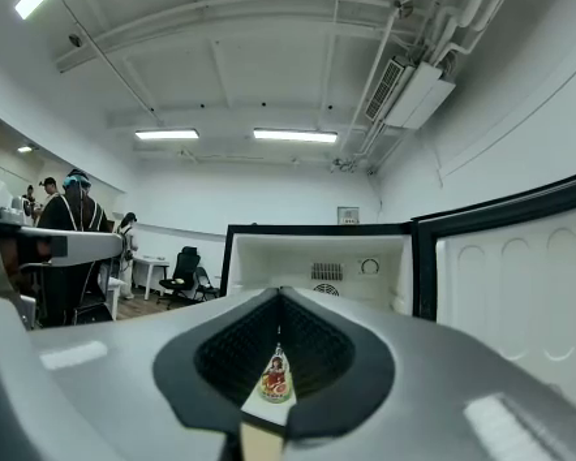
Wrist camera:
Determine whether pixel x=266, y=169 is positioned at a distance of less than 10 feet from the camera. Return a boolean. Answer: False
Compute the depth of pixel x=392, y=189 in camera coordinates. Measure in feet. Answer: About 11.6 feet.
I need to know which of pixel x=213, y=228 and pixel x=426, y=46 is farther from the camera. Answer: Pixel x=213, y=228.
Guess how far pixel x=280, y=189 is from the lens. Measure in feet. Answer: About 13.7 feet.
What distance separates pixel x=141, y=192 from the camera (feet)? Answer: About 13.4 feet.
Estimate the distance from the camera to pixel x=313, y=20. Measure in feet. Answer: About 4.2 feet.
